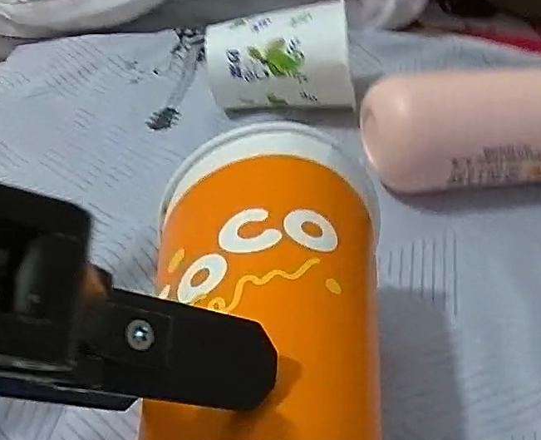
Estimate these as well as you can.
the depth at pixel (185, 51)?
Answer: Approx. 425mm
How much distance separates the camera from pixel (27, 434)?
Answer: Approx. 215mm
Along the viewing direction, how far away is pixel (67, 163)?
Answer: Approx. 349mm
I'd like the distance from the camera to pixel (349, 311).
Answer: Approx. 141mm
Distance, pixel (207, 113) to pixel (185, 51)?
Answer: Approx. 76mm
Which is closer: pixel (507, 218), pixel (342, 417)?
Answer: Pixel (342, 417)
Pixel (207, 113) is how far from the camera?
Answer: Approx. 376mm
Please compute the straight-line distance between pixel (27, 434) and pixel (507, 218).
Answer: Approx. 246mm
